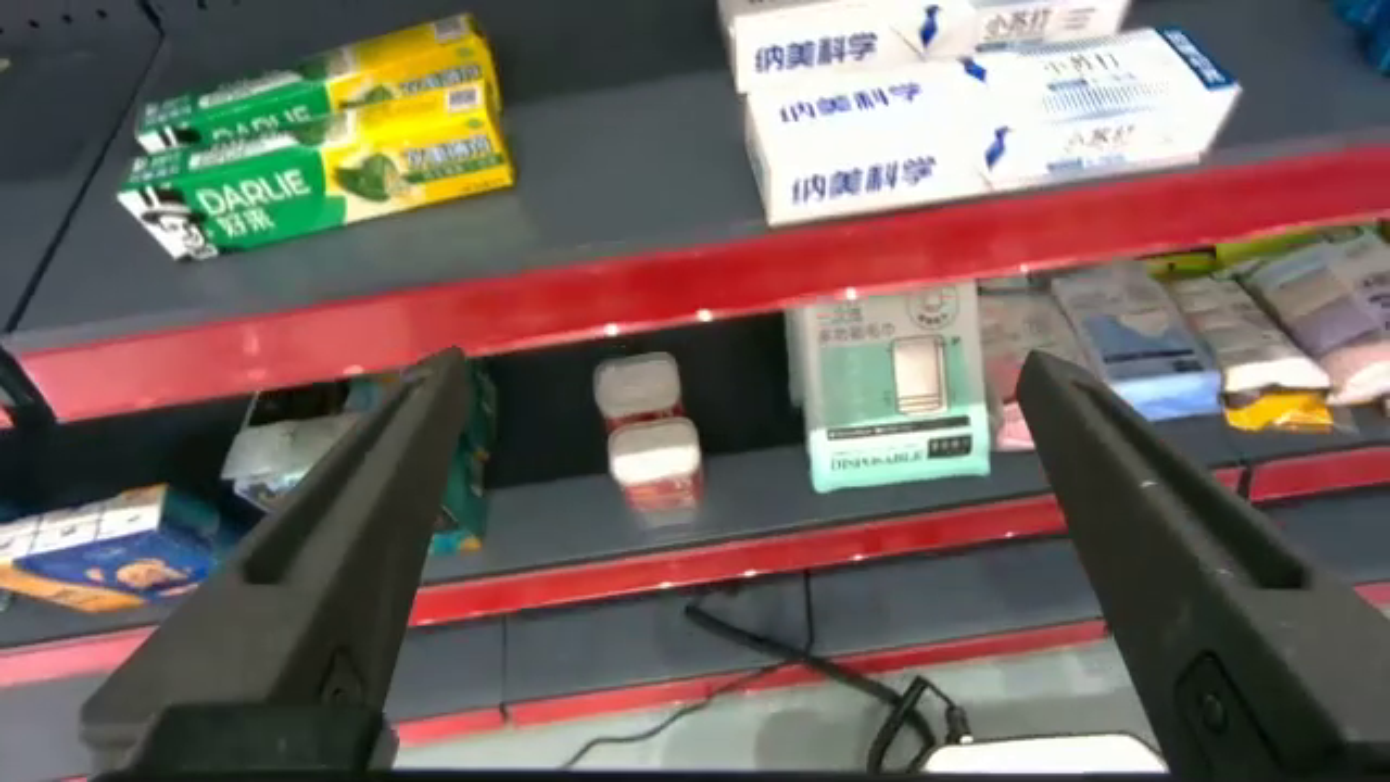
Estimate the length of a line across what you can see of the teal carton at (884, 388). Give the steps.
Real span ≈ 17.2 cm
Edge pixels: (804, 397), (981, 378)
Span in the image = √((981 - 804)² + (397 - 378)²) = 178 px
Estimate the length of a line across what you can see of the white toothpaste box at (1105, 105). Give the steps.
Real span ≈ 10.7 cm
Edge pixels: (1002, 121), (1239, 85)
Span in the image = √((1239 - 1002)² + (121 - 85)²) = 240 px
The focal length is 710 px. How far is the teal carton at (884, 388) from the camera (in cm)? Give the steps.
Depth = focal length × real span / span in the image = 710 × 17.2 / 178 = 68.6 cm
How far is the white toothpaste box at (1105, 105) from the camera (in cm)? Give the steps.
Depth = focal length × real span / span in the image = 710 × 10.7 / 240 = 31.7 cm
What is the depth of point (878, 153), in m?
0.326
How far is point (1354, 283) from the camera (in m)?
0.720
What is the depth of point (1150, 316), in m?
0.742
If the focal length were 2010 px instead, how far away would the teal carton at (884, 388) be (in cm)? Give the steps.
Depth = focal length × real span / span in the image = 2010 × 17.2 / 178 = 194.2 cm
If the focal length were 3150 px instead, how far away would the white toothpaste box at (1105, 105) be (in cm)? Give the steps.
Depth = focal length × real span / span in the image = 3150 × 10.7 / 240 = 140.4 cm
